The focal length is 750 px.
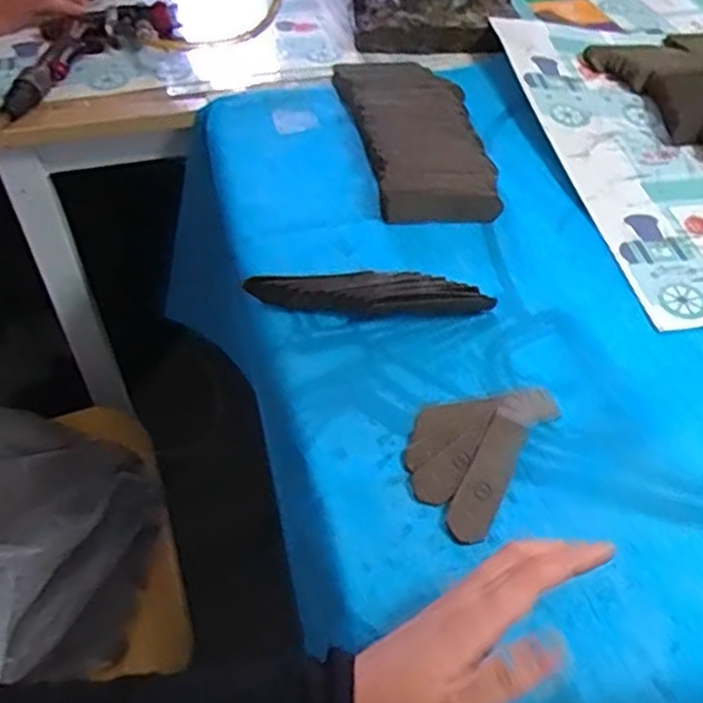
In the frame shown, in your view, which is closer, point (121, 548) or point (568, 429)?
point (568, 429)

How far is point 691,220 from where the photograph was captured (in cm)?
62.7

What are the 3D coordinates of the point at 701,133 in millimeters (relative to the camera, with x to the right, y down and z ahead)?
(336, -209, 690)

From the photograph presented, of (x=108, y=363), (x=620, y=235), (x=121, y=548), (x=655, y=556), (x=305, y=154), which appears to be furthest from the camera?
(x=108, y=363)

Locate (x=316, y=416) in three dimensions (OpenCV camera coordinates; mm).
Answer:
(-22, 42, 496)

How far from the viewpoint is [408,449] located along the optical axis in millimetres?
474

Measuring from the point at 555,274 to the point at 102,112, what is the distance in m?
0.465

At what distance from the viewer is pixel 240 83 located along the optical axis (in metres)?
0.793

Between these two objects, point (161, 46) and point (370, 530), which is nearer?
point (370, 530)

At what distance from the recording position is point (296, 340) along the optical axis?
54.3cm

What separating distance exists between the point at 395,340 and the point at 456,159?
200 millimetres

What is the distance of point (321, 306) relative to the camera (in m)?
0.549

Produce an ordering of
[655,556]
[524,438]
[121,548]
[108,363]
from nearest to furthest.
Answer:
[655,556], [524,438], [121,548], [108,363]

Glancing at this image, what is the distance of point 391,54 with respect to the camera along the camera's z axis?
0.807m

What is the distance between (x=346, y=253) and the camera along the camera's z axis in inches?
24.21

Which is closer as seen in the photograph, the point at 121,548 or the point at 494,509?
the point at 494,509

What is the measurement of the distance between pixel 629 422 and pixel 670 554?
0.095 metres

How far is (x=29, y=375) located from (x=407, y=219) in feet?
2.529

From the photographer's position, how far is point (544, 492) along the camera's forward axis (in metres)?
0.455

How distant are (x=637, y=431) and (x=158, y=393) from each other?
3.006ft

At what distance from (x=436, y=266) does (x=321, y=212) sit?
4.46 inches

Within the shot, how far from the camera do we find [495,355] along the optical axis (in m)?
0.532

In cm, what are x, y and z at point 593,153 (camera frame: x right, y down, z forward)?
(22.8, -18.7, 68.6)
